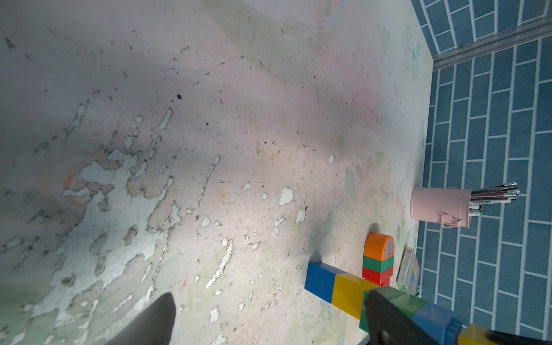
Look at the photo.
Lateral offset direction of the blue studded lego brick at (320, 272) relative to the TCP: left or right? right
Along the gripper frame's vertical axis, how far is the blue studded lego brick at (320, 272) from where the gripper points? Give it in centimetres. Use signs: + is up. -10.9
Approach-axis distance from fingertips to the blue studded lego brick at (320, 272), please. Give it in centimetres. 10.4
